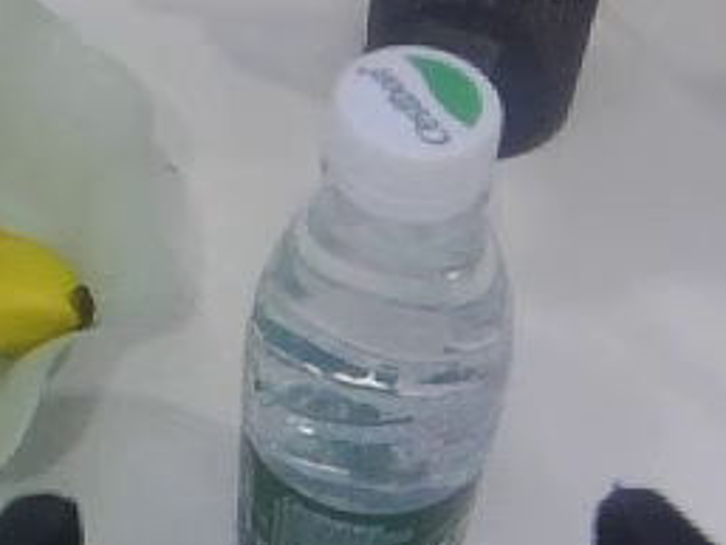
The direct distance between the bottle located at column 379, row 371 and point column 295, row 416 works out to 2.5 cm.
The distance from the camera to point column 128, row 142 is 41.8 cm.
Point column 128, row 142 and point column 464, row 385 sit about 17.2 cm from each other.
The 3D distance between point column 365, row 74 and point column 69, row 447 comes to 19.2 cm.
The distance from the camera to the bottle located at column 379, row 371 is 27.9 cm.
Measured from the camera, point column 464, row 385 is 28.7 cm away.
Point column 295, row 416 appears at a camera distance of 29.3 cm.
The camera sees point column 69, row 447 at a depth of 40.4 cm.
